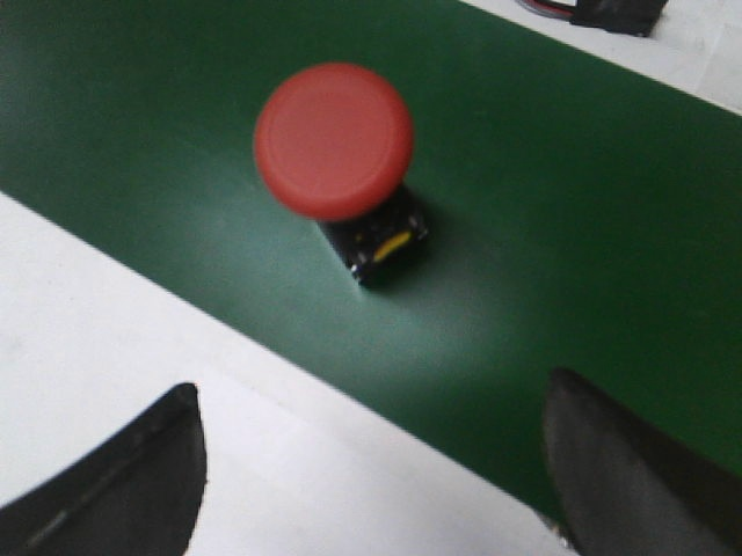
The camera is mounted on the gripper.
### How far is the red button at x=333, y=132 in front of your fingers, counting only the gripper's forward direction? Use a full sentence.
The along-axis distance from the fingertips to the red button at x=333, y=132 works out to 3.7 cm.

### By how much, and which way, is the red button at x=333, y=132 off to the side of the gripper? Use a full sentence.
Measured sideways from the fingers, the position of the red button at x=333, y=132 is 1.1 cm left.

